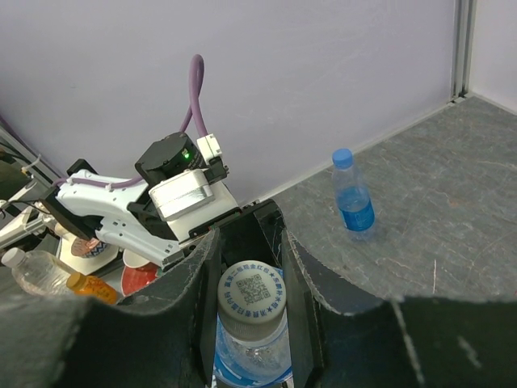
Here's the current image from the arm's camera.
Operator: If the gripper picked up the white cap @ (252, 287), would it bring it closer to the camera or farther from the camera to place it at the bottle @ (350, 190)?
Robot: Farther.
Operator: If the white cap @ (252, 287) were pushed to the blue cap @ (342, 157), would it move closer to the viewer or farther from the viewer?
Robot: Farther.
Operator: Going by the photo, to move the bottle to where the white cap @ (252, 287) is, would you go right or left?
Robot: Left.
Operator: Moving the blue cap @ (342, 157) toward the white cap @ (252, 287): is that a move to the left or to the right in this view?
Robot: Left.
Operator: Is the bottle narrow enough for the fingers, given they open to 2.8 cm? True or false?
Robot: False.
